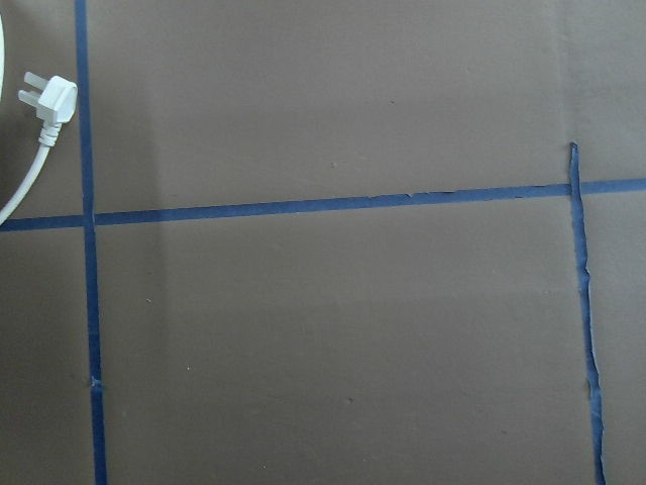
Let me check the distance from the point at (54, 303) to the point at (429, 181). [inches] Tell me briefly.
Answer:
Estimated: 13.0 inches.
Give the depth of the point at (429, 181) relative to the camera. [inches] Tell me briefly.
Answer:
Estimated at 15.3 inches.
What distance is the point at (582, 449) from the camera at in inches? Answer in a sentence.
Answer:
It's roughly 14.7 inches from the lens.
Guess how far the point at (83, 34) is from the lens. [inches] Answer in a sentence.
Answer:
I'd estimate 15.9 inches.
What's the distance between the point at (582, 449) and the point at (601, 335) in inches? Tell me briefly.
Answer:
Somewhere around 3.6 inches.
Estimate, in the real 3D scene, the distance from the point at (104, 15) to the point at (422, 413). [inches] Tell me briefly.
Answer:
Roughly 16.9 inches in a straight line.
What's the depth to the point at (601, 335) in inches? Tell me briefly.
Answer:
Close to 14.9 inches.
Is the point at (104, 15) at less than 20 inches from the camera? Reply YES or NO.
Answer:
YES
